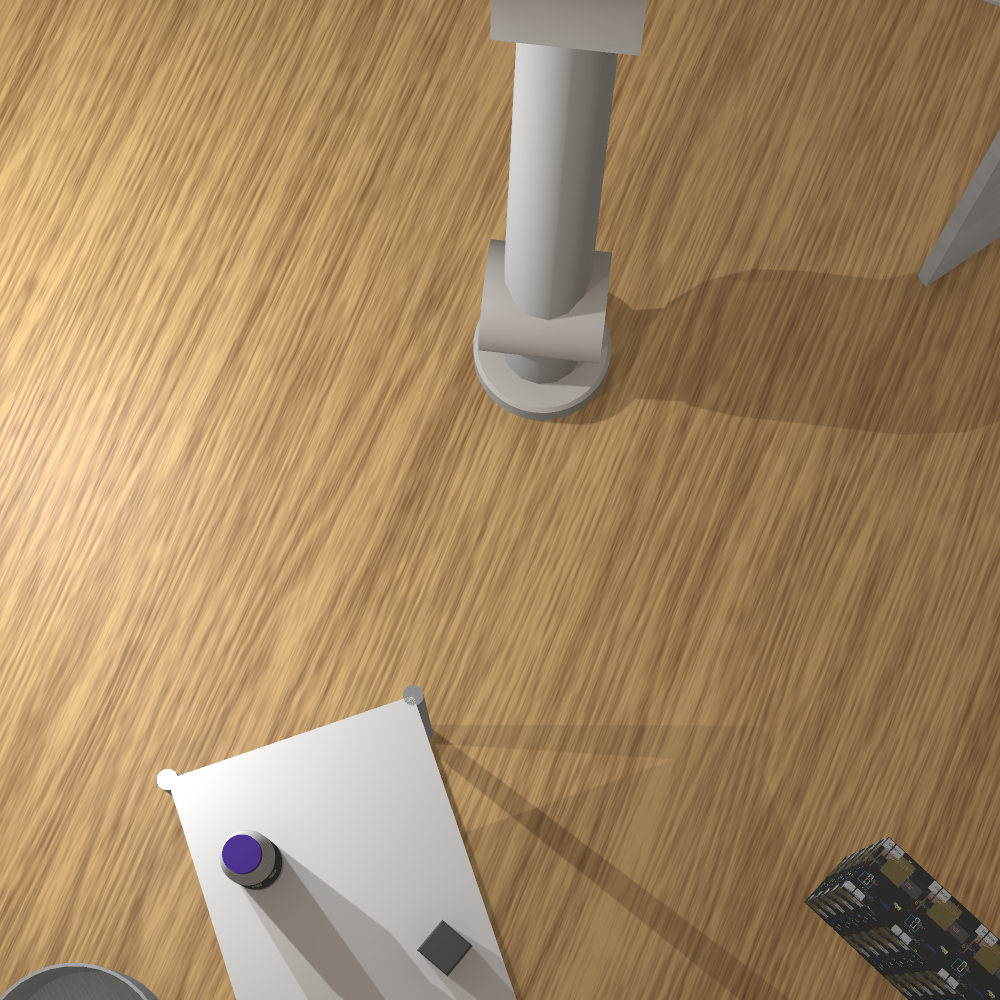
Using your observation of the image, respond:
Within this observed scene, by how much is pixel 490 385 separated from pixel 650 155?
299mm

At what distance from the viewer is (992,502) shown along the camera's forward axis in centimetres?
222.4

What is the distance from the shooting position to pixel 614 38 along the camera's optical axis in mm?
1662

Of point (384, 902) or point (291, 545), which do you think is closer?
point (384, 902)

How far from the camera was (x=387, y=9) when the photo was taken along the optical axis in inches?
92.09

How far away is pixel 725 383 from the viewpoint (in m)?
2.251

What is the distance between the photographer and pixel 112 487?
222.7 centimetres

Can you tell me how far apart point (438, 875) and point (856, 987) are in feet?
1.550

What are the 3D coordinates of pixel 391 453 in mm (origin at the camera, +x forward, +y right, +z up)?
(2235, -106, 46)

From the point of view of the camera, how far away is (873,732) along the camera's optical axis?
85.59 inches

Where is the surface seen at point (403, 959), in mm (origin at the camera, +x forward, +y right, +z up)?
(1868, -79, -376)

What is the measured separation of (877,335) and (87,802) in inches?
35.13

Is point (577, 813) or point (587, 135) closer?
point (587, 135)

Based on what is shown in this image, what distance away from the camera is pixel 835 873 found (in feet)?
6.842

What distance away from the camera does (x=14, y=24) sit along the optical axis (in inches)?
91.95

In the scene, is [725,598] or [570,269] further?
[725,598]

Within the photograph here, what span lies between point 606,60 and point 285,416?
642 millimetres
